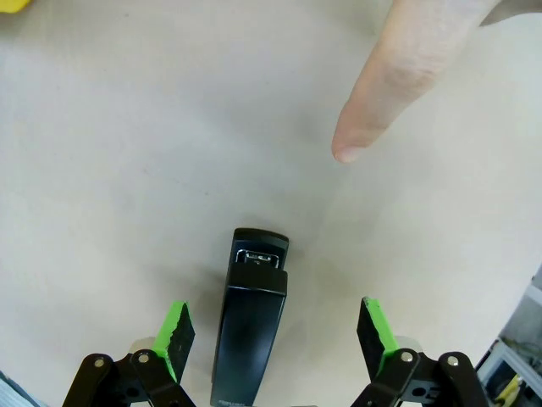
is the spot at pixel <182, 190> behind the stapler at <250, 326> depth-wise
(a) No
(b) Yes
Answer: b
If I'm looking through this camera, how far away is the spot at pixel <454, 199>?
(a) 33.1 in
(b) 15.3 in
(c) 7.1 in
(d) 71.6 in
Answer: c
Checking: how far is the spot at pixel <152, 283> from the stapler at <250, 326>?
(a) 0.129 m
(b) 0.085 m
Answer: b
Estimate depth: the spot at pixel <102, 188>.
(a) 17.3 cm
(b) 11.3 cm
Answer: a
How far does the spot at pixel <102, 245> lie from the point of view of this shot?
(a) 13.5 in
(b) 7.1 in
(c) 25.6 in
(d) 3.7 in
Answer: b
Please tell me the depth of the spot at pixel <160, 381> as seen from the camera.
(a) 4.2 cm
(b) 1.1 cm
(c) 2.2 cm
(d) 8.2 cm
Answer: d
